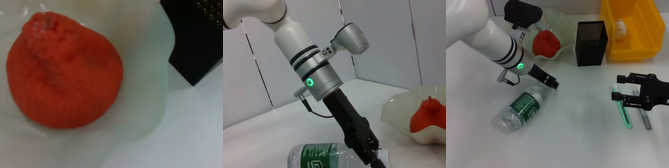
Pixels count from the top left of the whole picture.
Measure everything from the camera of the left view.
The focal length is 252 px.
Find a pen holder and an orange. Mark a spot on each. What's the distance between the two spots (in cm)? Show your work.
Pen holder: pixel (211, 25), depth ~ 18.6 cm
Orange: pixel (62, 70), depth ~ 16.1 cm
Gap in the image plane ~ 10.8 cm
Depth gap = 18.6 - 16.1 = 2.5 cm
Distance = sqrt(gap in the image plane**2 + depth gap**2) = sqrt(10.8**2 + 2.5**2) = 11.1 cm
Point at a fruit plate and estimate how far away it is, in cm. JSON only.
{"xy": [141, 33], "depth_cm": 21.1}
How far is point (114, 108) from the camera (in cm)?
19.7
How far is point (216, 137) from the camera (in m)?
0.233
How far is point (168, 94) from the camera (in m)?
0.244
